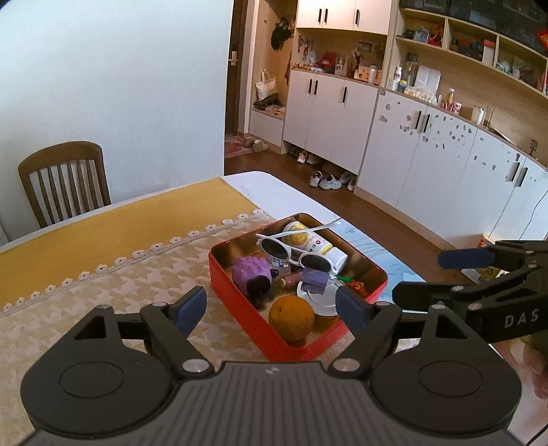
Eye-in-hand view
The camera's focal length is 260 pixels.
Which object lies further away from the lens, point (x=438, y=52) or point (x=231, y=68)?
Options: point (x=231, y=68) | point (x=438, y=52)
point (x=231, y=68)
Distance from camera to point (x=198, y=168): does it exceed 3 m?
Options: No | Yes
No
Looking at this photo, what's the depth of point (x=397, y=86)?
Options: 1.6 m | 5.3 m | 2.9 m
1.6 m
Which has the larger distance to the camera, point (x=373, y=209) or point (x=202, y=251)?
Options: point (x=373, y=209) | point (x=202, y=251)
point (x=373, y=209)
